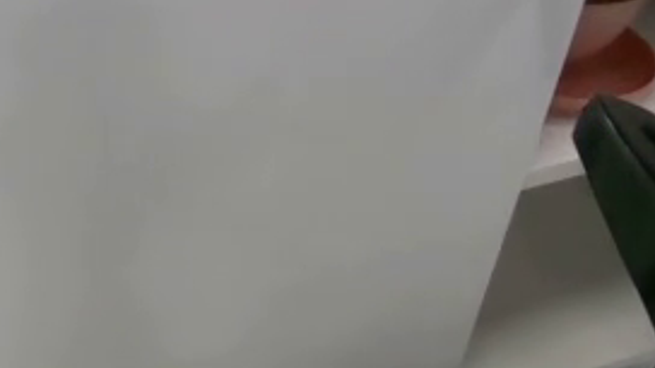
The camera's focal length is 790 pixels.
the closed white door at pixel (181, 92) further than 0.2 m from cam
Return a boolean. True
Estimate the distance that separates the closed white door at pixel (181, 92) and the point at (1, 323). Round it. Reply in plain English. 0.15 m
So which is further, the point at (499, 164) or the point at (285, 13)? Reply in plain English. That's the point at (499, 164).
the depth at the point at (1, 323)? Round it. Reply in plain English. Estimated at 0.36 m.
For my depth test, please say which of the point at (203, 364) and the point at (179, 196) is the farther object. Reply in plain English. Looks like the point at (203, 364).
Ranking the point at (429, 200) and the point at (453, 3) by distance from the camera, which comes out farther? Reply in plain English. The point at (429, 200) is more distant.
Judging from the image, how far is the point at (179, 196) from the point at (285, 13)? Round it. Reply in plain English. Roughly 0.10 m in a straight line.
